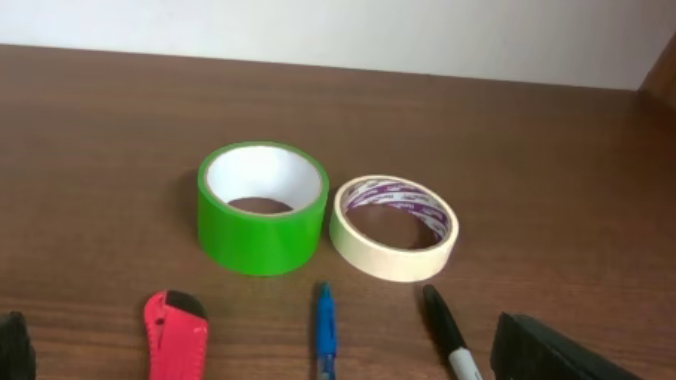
Find the true width of the green tape roll. (Unit: centimetres) 8.1 cm.
Estimate the distance between the camera and the blue pen. (Unit: centimetres) 29.5 cm.
What distance is the marker at (444, 330) from the camera at, in centimetres? 29.1 cm.
What distance is the green tape roll from the camera at, in centimetres? 30.6 cm.
